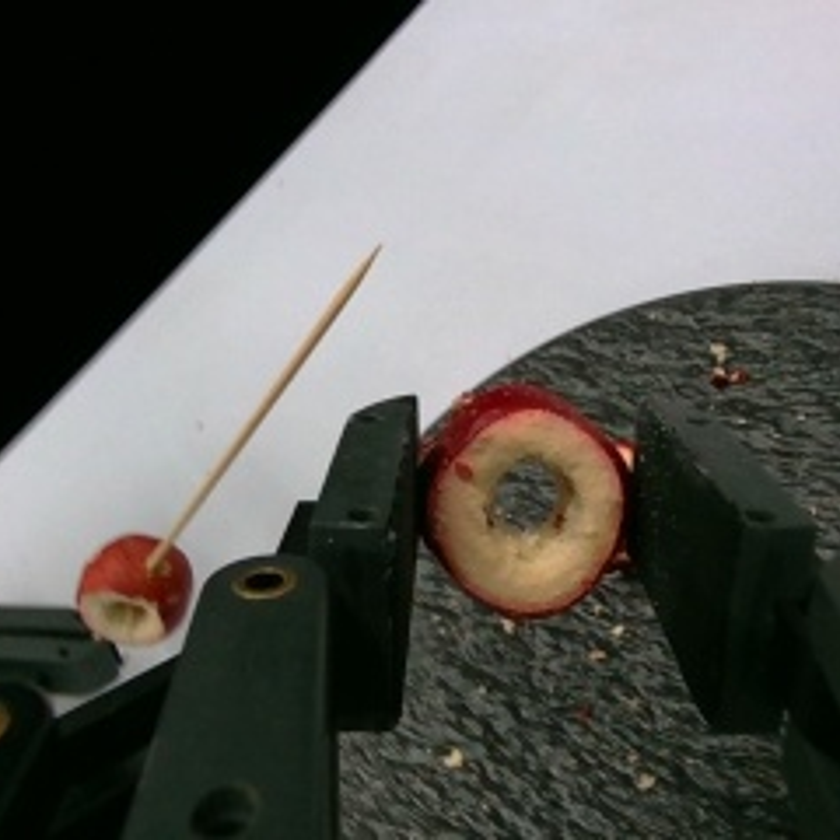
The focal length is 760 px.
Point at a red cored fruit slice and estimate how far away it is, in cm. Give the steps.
Pixel: (523, 568)
Endpoints: (435, 438), (608, 563)
Apparent span = √((608 − 435)² + (563 − 438)²) = 213 px
Physical span ≈ 2.9 cm
Distance = focal length × physical span / apparent span = 760 × 2.9 / 213 = 10.3 cm
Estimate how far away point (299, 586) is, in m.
0.070
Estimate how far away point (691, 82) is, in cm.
31.5
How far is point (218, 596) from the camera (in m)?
0.069
